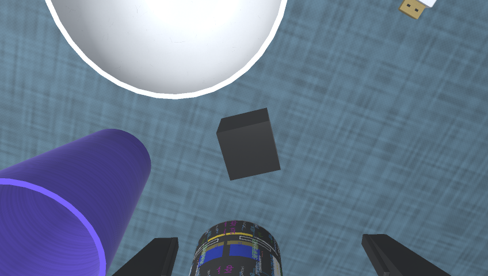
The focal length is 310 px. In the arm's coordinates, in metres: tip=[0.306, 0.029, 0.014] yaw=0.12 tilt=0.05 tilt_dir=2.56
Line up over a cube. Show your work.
Cube: pixel (248, 144)
Where the gripper would land: (263, 153)
Error right in the image ~ -0.009 m
Error up in the image ~ 0.006 m
Image right, in the arm's axes = (cos(yaw), sin(yaw)) = (cos(0.12), sin(0.12)) = (0.993, 0.120)
Image up, in the arm's axes = (-sin(yaw), cos(yaw)) = (-0.120, 0.993)
Move = error right * image right + error up * image up = -0.009 * (0.993, 0.120) + 0.006 * (-0.120, 0.993) = (-0.010, 0.005) m
New position = tip + move = (0.306, 0.029) + (-0.010, 0.005) = (0.296, 0.034) m
Distance to move = sqrt((-0.010)**2 + 0.005**2) = 0.011 m
Lined up before moving (within 0.02 m)? 0.011 < 0.02, so yes
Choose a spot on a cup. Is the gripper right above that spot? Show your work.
Cup: pixel (87, 188)
Where the gripper would land: (263, 153)
Error right in the image ~ -0.088 m
Error up in the image ~ 0.005 m (as if seen from straight overhead; perspective puts the point's pixel below the landing spot)
Image right, in the arm's axes = (cos(yaw), sin(yaw)) = (cos(0.12), sin(0.12)) = (0.993, 0.120)
Image up, in the arm's axes = (-sin(yaw), cos(yaw)) = (-0.120, 0.993)
Move = error right * image right + error up * image up = -0.088 * (0.993, 0.120) + 0.005 * (-0.120, 0.993) = (-0.088, -0.006) m
New position = tip + move = (0.306, 0.029) + (-0.088, -0.006) = (0.218, 0.023) m
Distance to move = sqrt((-0.088)**2 + (-0.006)**2) = 0.088 m
Lined up (within 0.02 m)? 0.088 >= 0.02, so no
